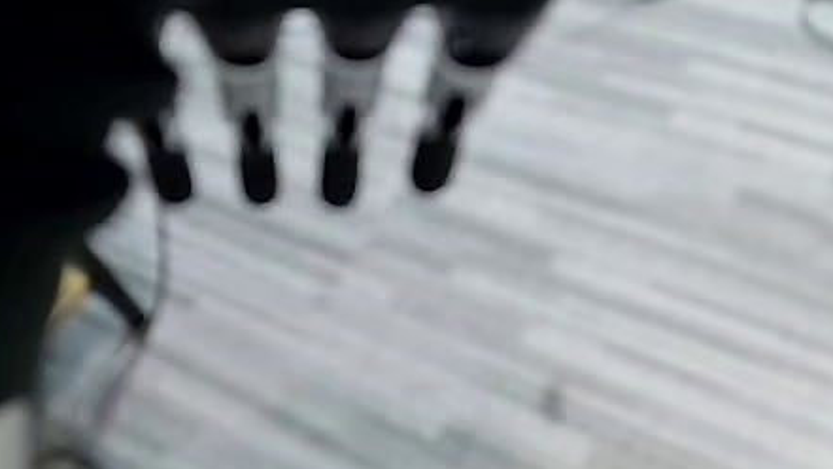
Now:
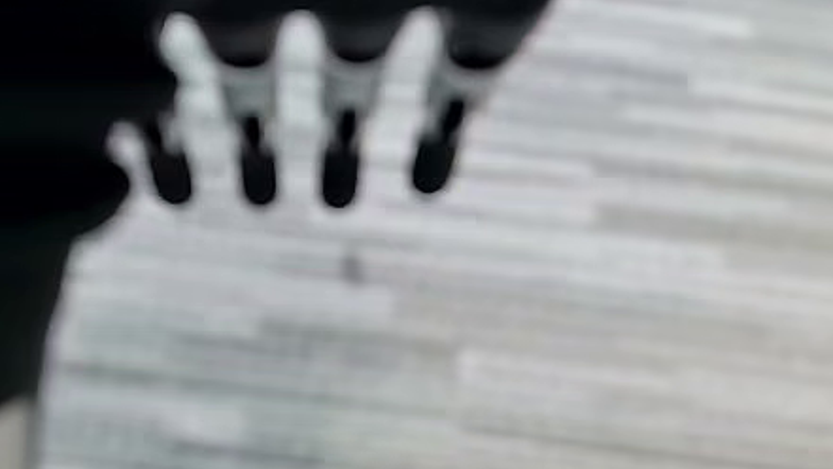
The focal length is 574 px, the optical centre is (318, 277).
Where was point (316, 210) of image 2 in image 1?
[528, 333]
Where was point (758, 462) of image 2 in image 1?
out of view
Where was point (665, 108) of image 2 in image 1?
out of view
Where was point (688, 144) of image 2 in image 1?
out of view
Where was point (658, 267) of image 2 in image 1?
out of view
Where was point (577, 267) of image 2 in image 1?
out of view
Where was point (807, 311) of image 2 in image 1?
out of view
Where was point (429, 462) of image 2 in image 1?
out of view
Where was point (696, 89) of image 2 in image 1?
out of view
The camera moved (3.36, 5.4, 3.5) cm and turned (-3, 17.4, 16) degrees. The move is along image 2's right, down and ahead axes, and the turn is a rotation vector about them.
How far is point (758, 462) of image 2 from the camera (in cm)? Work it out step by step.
Match in image 1: out of view, so can't triangulate
Depth by eye ≈ 47.0 cm
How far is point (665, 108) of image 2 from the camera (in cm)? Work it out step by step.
Match in image 1: out of view, so can't triangulate
Depth by eye ≈ 64.2 cm
